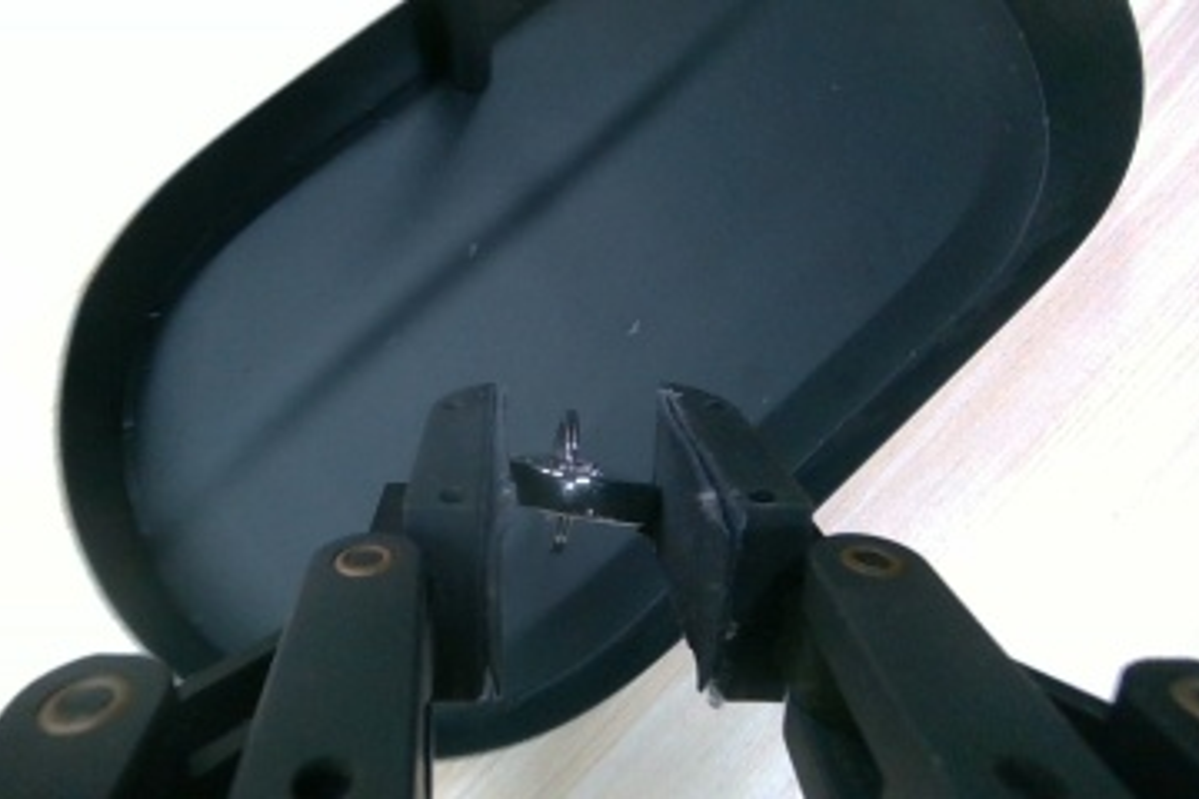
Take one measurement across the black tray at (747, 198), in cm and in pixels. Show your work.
Actual size ≈ 28.0 cm
Edge pixels: (60, 403), (1136, 109)
Size in pixels = √((1136 - 60)² + (403 - 109)²) = 1115 px
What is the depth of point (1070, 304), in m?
0.208
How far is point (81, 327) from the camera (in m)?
0.160
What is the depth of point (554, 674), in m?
0.179
